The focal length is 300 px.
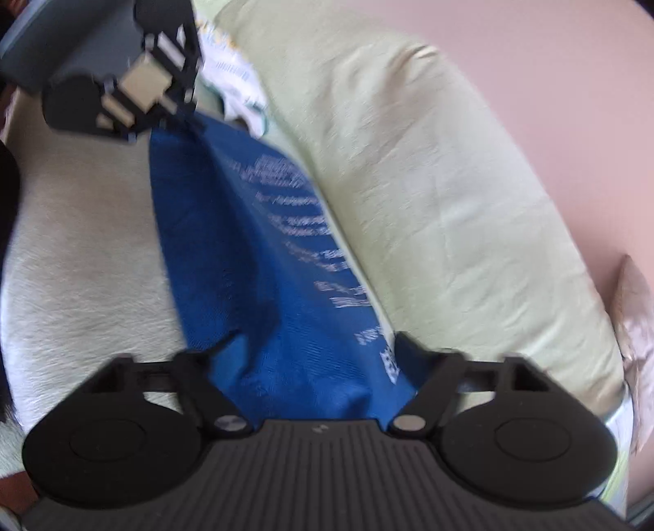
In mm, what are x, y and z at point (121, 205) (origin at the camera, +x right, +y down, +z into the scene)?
(-161, -51, 206)

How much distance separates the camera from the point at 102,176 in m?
0.198

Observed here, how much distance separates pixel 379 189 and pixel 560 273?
43.6 centimetres

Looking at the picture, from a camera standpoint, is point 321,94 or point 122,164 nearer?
point 122,164

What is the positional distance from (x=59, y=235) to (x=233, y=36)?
964mm

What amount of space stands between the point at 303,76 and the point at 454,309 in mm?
675

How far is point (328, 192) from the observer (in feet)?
2.218

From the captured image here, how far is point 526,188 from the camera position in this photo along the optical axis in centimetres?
53.5

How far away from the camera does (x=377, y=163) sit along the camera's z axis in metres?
0.633

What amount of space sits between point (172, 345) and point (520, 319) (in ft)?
1.999

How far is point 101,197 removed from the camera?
0.628 feet

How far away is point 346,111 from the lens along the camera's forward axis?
663 mm

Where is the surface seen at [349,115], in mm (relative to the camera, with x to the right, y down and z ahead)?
(65, -360, 661)

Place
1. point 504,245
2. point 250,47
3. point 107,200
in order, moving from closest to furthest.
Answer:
point 107,200 < point 504,245 < point 250,47

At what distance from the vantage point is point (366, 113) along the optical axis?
647 millimetres

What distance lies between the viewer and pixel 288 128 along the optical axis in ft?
2.323

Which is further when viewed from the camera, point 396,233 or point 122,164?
point 396,233

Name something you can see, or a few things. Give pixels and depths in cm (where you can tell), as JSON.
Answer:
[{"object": "bulging backrest", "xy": [429, 204], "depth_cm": 57.8}, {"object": "seat", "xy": [82, 265], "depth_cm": 15.9}, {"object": "beige pillow", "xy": [634, 319]}, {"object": "bag", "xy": [254, 265]}, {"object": "pink wall", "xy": [552, 81]}]
